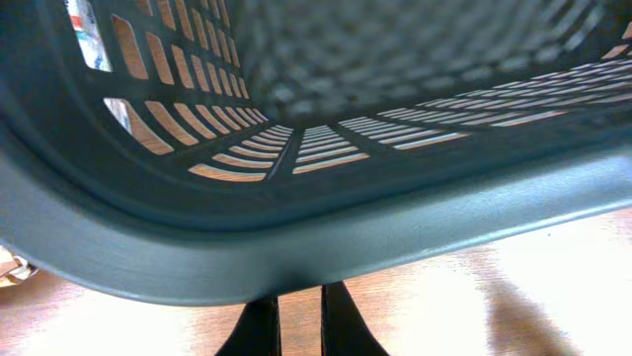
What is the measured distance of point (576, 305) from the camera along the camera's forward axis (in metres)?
0.375

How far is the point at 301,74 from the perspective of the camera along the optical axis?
0.308m

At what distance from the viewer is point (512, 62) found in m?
0.307

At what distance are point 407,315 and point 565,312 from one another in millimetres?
189

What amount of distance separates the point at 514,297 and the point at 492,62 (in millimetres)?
267

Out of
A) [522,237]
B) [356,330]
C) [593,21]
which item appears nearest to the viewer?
[356,330]

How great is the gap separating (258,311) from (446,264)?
1.134 ft

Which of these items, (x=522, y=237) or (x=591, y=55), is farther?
(x=522, y=237)

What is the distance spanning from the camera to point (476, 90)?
12.07 inches

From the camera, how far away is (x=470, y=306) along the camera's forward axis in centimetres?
37.3

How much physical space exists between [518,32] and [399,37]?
11.5 centimetres

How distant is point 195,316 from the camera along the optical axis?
1.219 ft

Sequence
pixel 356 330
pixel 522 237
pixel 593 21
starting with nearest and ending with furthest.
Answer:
pixel 356 330 < pixel 593 21 < pixel 522 237

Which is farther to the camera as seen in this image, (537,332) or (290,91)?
(537,332)

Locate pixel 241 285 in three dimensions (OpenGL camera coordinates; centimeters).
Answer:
(-1.8, -2.5, -7.7)

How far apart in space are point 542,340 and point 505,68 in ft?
1.055

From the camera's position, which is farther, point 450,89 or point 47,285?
point 47,285

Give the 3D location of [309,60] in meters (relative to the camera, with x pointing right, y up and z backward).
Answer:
(-0.007, 0.113, -0.306)

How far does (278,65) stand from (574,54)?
285mm

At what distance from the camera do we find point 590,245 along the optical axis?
0.365m

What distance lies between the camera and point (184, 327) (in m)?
0.373

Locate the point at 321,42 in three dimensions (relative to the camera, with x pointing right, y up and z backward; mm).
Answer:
(4, 130, -304)

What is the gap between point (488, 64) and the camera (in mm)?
307
